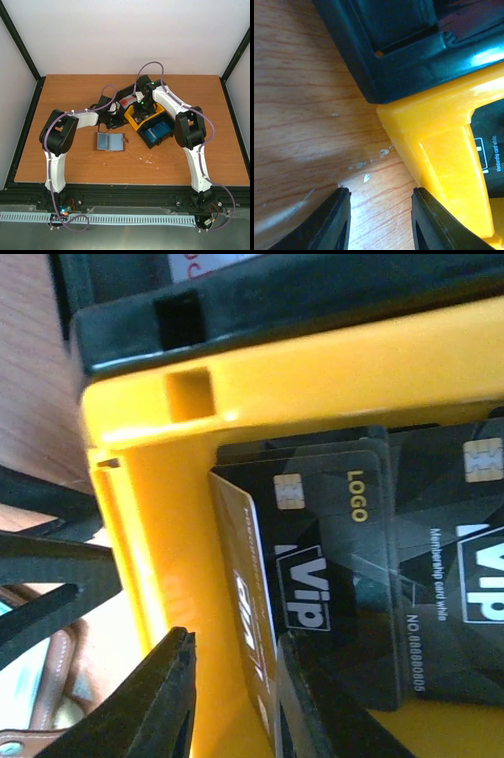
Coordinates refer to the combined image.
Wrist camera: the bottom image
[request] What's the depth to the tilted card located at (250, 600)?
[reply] about 117mm
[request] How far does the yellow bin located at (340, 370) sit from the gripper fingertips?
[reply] about 68mm
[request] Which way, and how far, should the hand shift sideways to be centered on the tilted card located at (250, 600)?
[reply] right 3mm
